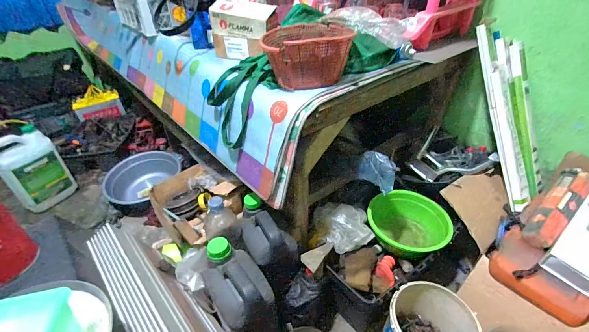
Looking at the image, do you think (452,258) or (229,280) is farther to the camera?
(452,258)

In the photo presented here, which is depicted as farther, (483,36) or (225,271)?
(483,36)

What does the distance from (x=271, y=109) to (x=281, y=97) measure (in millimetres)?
34

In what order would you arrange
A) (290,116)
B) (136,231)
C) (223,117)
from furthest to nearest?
1. (136,231)
2. (223,117)
3. (290,116)

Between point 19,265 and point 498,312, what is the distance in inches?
39.52

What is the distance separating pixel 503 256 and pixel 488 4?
0.707 metres

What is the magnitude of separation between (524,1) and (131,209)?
1.449m

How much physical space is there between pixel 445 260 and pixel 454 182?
245 mm

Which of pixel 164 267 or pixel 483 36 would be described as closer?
pixel 164 267

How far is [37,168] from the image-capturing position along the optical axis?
1074mm

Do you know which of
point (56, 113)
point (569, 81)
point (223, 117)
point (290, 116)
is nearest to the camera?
point (290, 116)

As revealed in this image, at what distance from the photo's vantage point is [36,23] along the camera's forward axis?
1550mm

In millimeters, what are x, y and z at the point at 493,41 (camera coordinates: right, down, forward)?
(557, -348, 812)

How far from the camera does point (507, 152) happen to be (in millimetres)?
817

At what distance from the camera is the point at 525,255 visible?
2.261 ft

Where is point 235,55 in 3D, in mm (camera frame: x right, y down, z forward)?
(-165, -309, 809)

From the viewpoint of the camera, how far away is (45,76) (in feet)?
4.933

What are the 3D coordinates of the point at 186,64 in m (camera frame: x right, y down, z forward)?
(-0.315, -0.295, 0.849)

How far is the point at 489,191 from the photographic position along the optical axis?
850 millimetres

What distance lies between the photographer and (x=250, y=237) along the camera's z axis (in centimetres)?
70.6

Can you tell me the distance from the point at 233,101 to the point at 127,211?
2.431ft

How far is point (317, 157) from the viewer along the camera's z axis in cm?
64.8

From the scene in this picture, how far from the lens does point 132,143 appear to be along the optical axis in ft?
4.623
